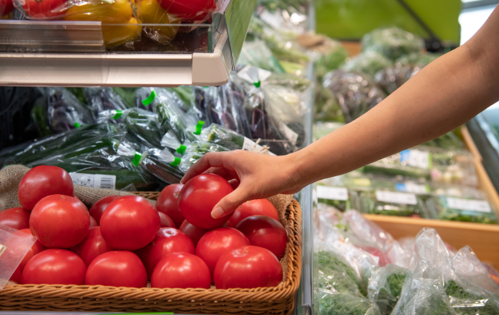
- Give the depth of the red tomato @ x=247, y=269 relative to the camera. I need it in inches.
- 25.1 in.
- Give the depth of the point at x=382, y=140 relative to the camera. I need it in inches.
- 26.1 in.
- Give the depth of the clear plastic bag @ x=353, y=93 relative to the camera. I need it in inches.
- 56.2 in.
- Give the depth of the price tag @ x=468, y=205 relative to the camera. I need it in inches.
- 43.6 in.
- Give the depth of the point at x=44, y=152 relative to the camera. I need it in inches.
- 34.2 in.
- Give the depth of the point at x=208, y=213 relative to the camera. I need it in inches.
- 27.1 in.
